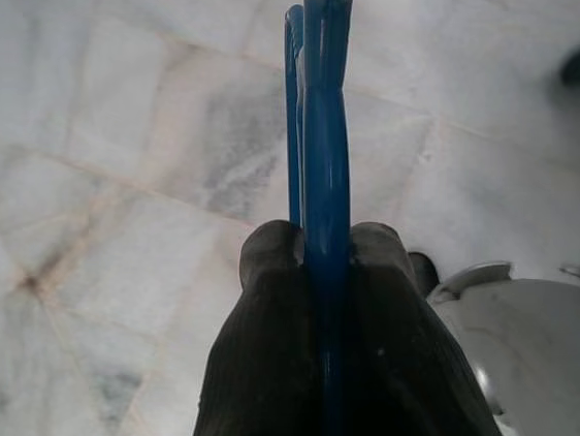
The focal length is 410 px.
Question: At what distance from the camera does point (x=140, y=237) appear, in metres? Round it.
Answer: 0.67 metres

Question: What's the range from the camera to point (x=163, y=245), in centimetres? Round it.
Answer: 66 centimetres

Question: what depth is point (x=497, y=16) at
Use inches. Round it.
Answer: 23 inches

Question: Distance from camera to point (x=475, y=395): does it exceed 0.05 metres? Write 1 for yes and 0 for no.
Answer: 1

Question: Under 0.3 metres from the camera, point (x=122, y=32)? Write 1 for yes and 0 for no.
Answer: 0

